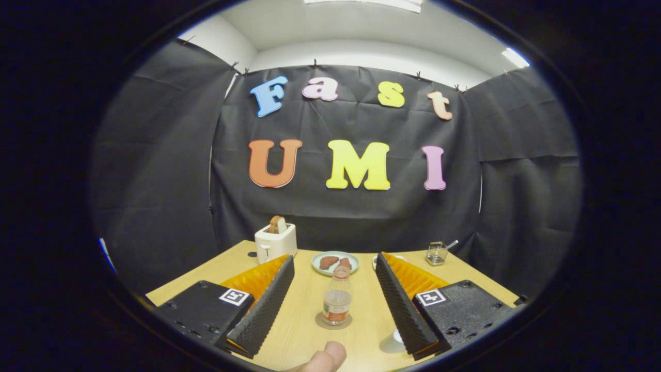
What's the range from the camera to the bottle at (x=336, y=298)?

About 26.1 cm from the camera.

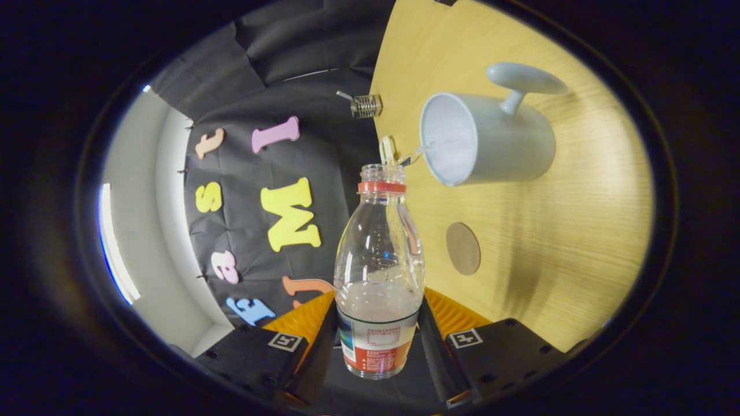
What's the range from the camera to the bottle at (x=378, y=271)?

About 10.0 cm from the camera.

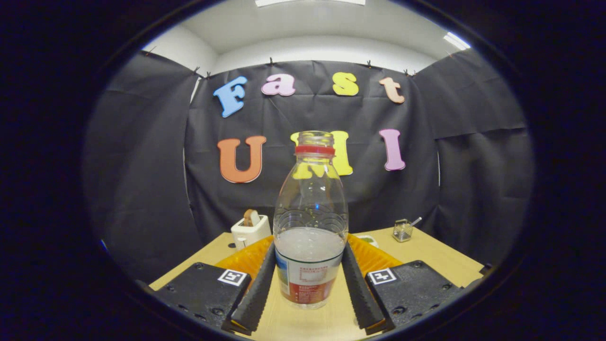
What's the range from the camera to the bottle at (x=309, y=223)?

About 9.7 cm from the camera.

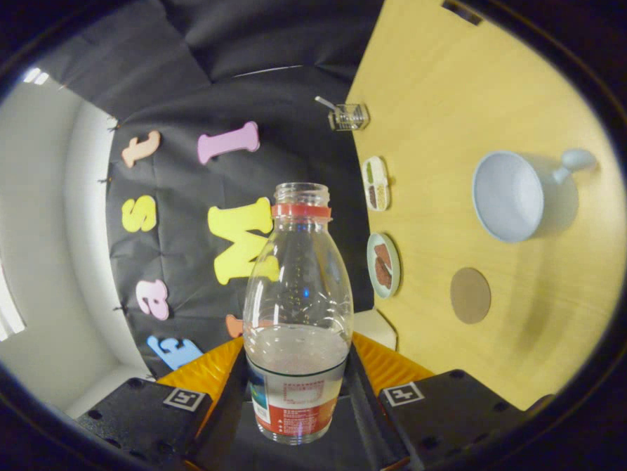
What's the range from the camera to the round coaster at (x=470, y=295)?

About 28.7 cm from the camera.

